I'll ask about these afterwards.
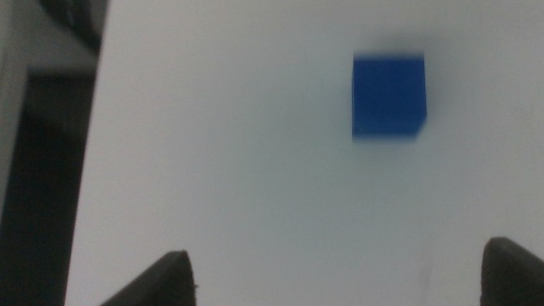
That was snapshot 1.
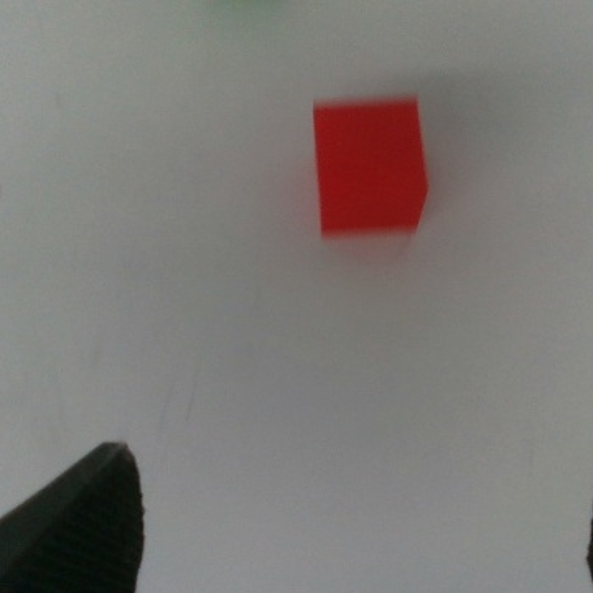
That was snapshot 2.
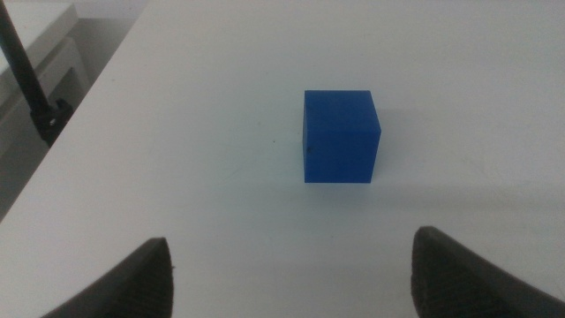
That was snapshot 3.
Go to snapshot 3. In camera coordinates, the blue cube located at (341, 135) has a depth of 25.7 centimetres.
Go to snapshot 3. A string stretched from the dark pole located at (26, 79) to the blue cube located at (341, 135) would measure 36.1 centimetres.
